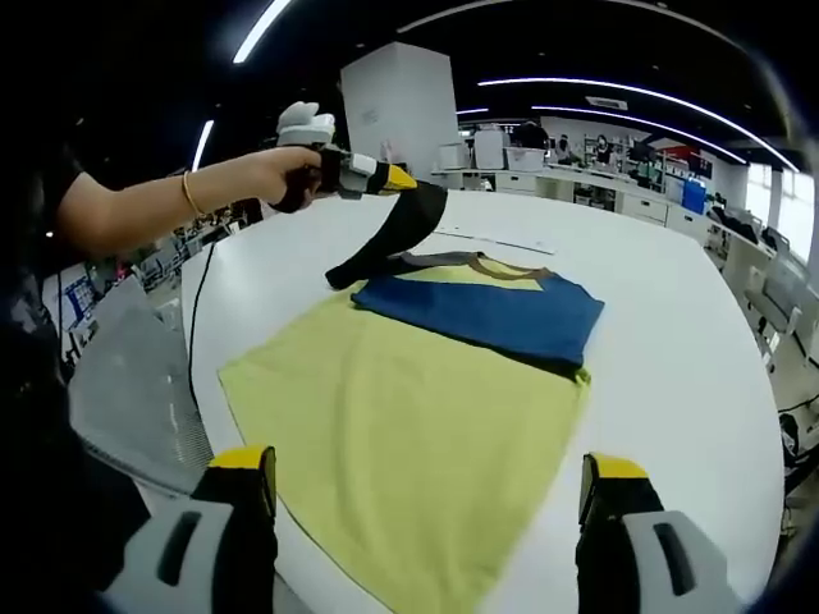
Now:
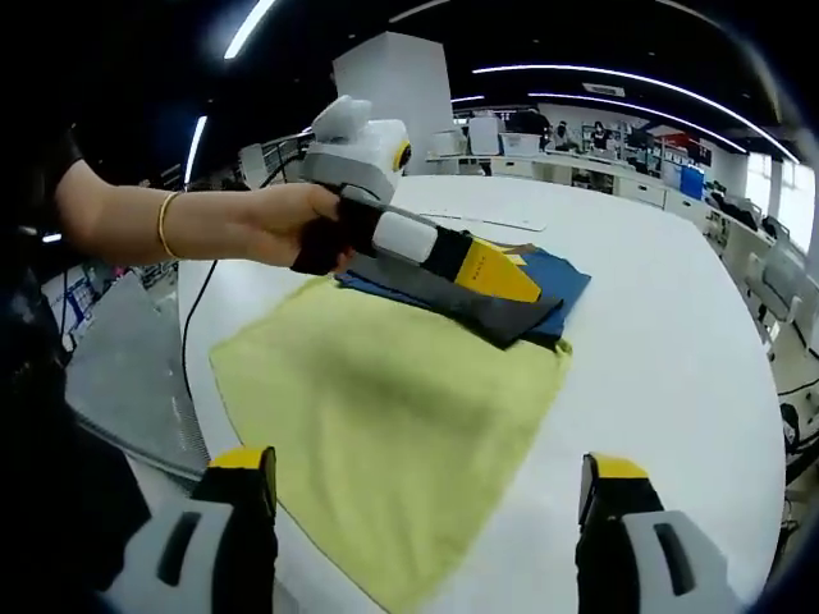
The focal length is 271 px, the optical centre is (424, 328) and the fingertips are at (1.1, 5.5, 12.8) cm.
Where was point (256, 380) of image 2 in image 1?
[271, 404]
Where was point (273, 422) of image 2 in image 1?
[291, 444]
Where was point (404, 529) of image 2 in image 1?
[434, 555]
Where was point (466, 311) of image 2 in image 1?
[485, 338]
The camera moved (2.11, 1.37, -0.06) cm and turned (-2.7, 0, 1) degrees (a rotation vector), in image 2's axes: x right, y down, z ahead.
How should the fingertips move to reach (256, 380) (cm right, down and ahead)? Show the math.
Match in image 1: (271, 404)
Lens distortion: too large to triangulate
Depth ≈ 23.7 cm
Right of the camera ≈ -17.3 cm
Down from the camera ≈ 5.4 cm
From the fingertips = (right, down, depth) − fingertips = (-17.3, 5.4, 23.7) − (1.1, 5.5, 12.8) = (-18.4, -0.1, 10.9) cm
Between the fingers? no
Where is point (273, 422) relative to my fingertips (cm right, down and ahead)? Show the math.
Match in image 1: (291, 444)
Lens distortion: too large to triangulate
Depth ≈ 19.7 cm
Right of the camera ≈ -13.0 cm
Down from the camera ≈ 8.1 cm
From the fingertips = (right, down, depth) − fingertips = (-13.0, 8.1, 19.7) − (1.1, 5.5, 12.8) = (-14.1, 2.6, 6.9) cm
Between the fingers? no
